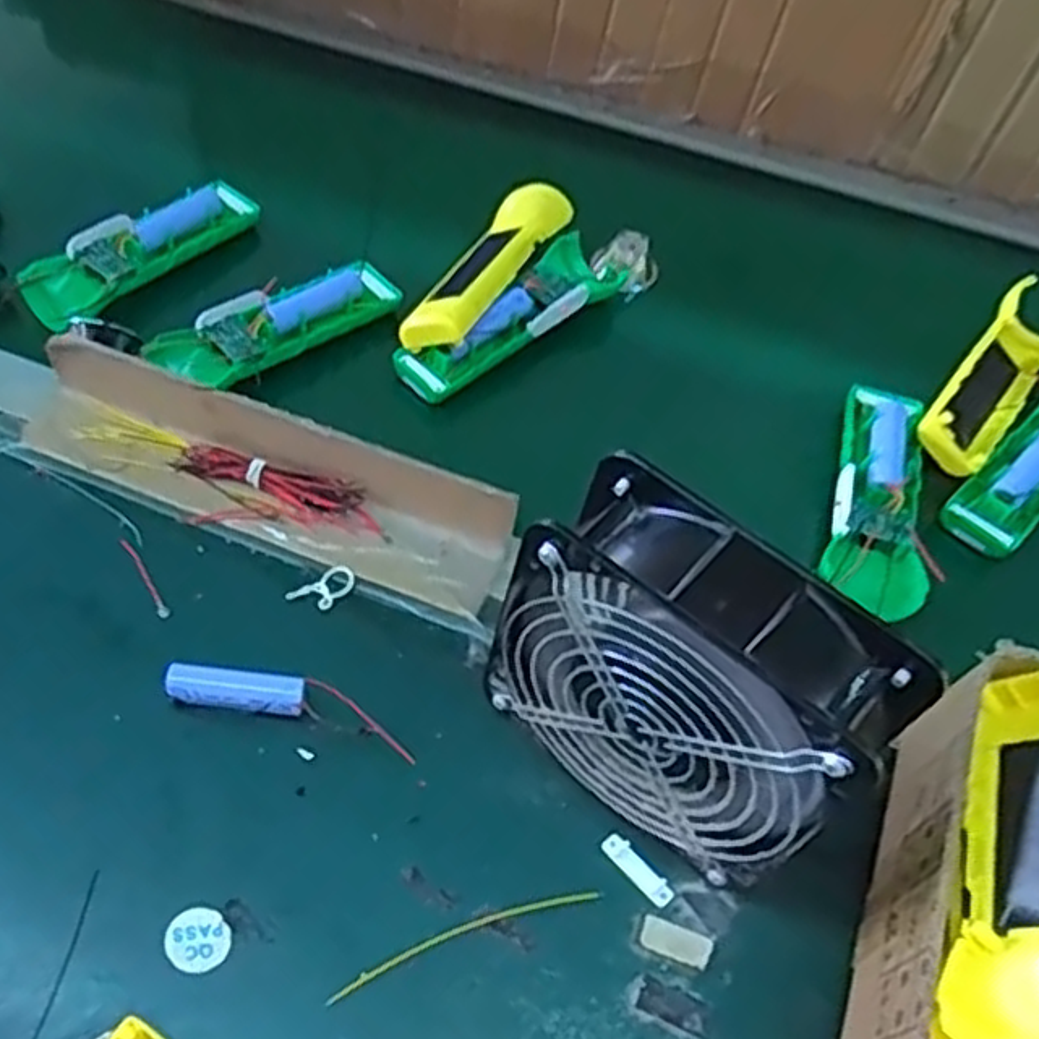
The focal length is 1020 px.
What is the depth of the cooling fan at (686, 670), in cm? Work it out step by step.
Endpoints: (531, 524), (864, 772)
Real span ≈ 17.2 cm
Span in the image = √((864 − 531)² + (772 − 524)²) = 415 px
Distance = focal length × real span / span in the image = 1020 × 17.2 / 415 = 42.3 cm
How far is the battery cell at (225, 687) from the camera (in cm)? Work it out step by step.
Endpoints: (164, 681), (305, 697)
Real span ≈ 6.8 cm
Span in the image = √((305 − 164)² + (697 − 681)²) = 142 px
Distance = focal length × real span / span in the image = 1020 × 6.8 / 142 = 48.8 cm
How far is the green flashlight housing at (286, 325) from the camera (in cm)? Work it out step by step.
Endpoints: (169, 371), (382, 273)
Real span ≈ 14.2 cm
Span in the image = √((382 − 169)² + (371 − 273)²) = 234 px
Distance = focal length × real span / span in the image = 1020 × 14.2 / 234 = 61.9 cm
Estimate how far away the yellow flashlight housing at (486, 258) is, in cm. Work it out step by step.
Endpoints: (557, 188), (407, 350)
Real span ≈ 13.8 cm
Span in the image = √((557 − 407)² + (350 − 188)²) = 221 px
Distance = focal length × real span / span in the image = 1020 × 13.8 / 221 = 63.7 cm
